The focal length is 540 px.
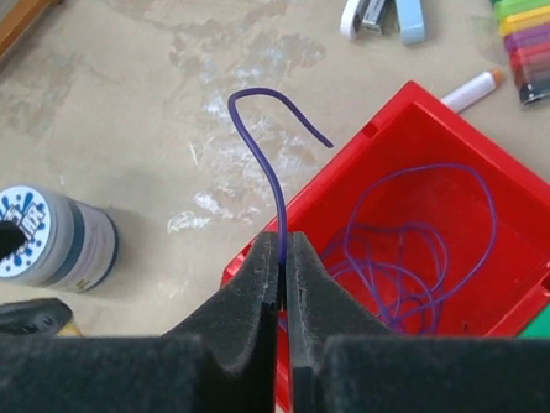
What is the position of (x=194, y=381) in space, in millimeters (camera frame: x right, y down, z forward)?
(-5, 11, 35)

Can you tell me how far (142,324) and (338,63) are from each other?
0.749 ft

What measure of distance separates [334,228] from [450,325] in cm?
8.8

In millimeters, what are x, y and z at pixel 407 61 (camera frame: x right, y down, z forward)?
(91, -100, 363)

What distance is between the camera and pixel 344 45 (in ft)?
1.246

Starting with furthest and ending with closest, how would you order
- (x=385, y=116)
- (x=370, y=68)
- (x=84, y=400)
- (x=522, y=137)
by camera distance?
(x=370, y=68) > (x=522, y=137) > (x=385, y=116) > (x=84, y=400)

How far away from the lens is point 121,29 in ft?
1.465

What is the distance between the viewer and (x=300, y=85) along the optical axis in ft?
1.256

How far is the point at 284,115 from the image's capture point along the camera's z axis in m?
0.381

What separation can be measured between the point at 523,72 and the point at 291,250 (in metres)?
0.264

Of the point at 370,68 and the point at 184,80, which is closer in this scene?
the point at 370,68

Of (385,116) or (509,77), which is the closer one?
(385,116)

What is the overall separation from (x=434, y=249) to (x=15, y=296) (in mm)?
311

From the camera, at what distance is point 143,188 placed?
40.2 centimetres

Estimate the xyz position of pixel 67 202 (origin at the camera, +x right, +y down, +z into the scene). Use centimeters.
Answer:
(-13.7, -0.3, 35.8)

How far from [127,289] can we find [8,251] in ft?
0.460

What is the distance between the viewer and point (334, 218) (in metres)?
0.309

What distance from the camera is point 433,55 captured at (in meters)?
0.358

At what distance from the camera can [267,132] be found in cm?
38.2

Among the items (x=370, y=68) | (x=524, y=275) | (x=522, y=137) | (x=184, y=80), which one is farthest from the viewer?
(x=184, y=80)

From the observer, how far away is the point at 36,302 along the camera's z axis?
208 mm

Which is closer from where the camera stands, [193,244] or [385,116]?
[385,116]

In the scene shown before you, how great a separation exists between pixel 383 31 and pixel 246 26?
0.351ft
